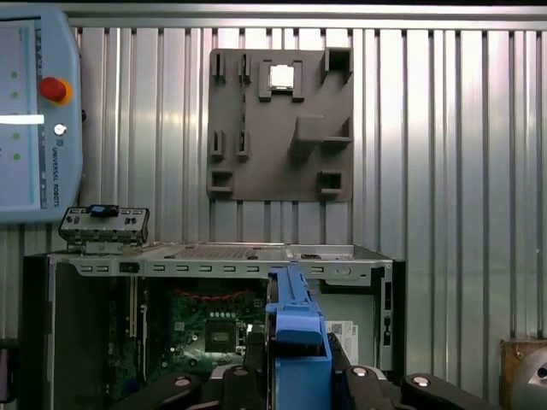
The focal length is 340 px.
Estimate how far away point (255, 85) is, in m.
0.48
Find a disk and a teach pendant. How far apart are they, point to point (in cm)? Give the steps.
Disk: pixel (295, 328), depth ≈ 12.7 cm
Teach pendant: pixel (38, 112), depth ≈ 44.8 cm
Difference across the image ≈ 36.7 cm
Depth difference = 44.8 - 12.7 = 32.1 cm
Total distance = sqrt(difference across the image^2 + depth difference^2) = sqrt(36.7^2 + 32.1^2) = 48.8 cm
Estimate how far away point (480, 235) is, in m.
0.49
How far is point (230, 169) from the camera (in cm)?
44.2
